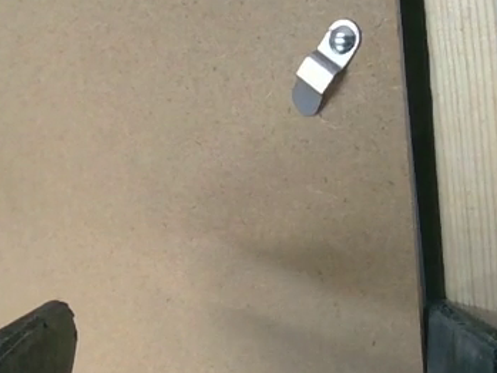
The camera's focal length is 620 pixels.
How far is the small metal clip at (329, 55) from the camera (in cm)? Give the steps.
Real size ≈ 2.4 cm
Endpoints: (297, 107), (351, 21)
Size in the image = √((351 − 297)² + (107 − 21)²) = 102 px
Distance = focal length × real size ÷ size in the image = 620 × 2.4 ÷ 102 = 14.6 cm
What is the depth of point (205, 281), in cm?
18.8
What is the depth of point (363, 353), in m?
0.164
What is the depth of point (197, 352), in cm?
19.9
